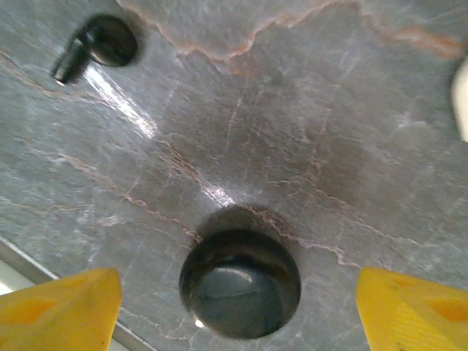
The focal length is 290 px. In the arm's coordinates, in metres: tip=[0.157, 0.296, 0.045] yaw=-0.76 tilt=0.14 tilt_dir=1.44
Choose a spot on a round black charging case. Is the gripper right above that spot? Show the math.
Round black charging case: at (240, 284)
Going straight down, the gripper lands at: (240, 257)
Error right in the image: about 0.000 m
Error up in the image: about -0.010 m
Image right, in the arm's axes = (cos(yaw), sin(yaw)) = (cos(-0.76), sin(-0.76)) = (0.725, -0.689)
Image up, in the arm's axes = (-sin(yaw), cos(yaw)) = (0.689, 0.725)
Move = error right * image right + error up * image up = 0.000 * (0.725, -0.689) + (-0.010) * (0.689, 0.725) = (-0.007, -0.007) m
New position = tip + move = (0.157, 0.296) + (-0.007, -0.007) = (0.150, 0.289) m
Distance to move = sqrt((-0.007)^2 + (-0.007)^2) = 0.010 m
Lined up (within 0.02 m)? 0.010 < 0.02, so yes
